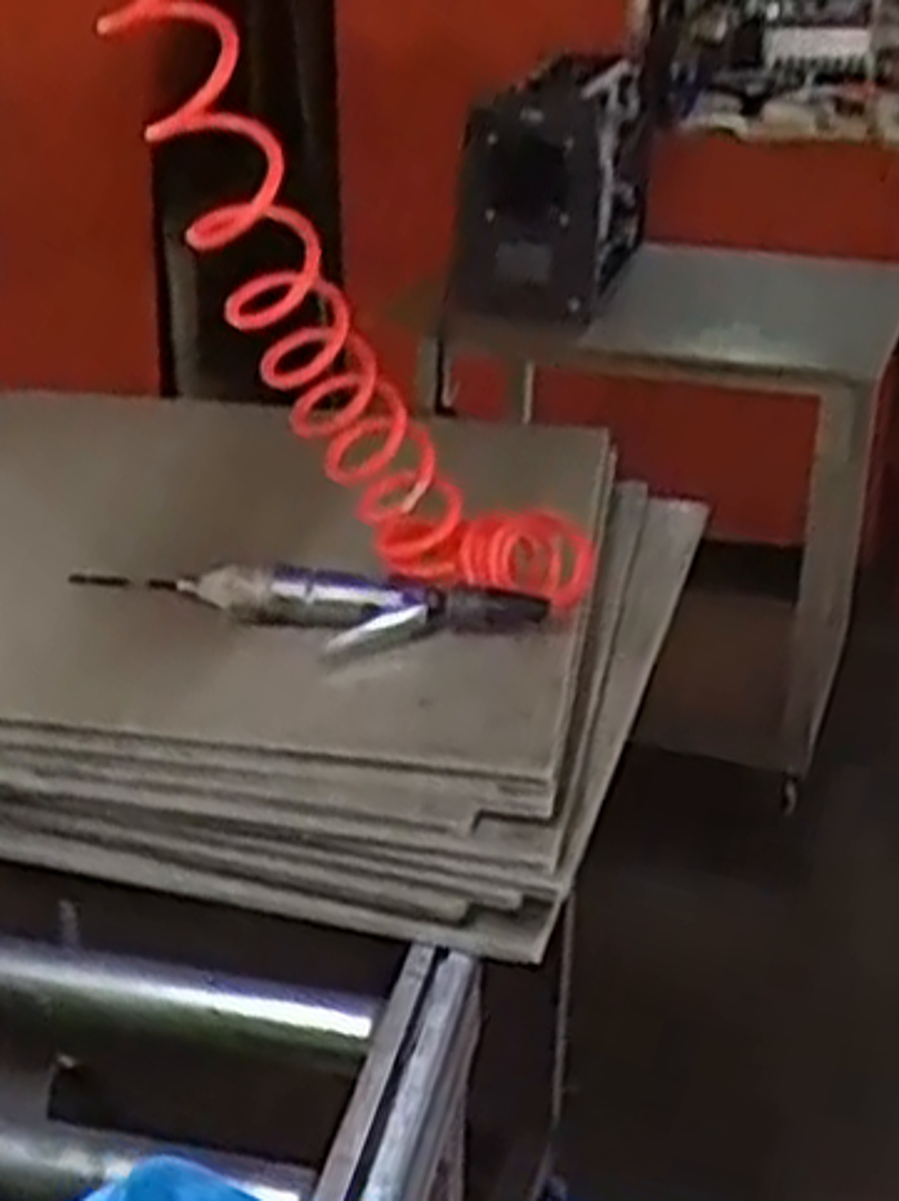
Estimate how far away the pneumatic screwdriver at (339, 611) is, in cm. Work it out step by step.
Edges: (73, 573), (524, 630)
Actual size across the line of sight ≈ 33.6 cm
Apparent size = √((524 − 73)² + (630 − 573)²) = 455 px
Focal length ≈ 1700 px
Depth = focal length × actual size ÷ apparent size = 1700 × 33.6 ÷ 455 = 125.5 cm
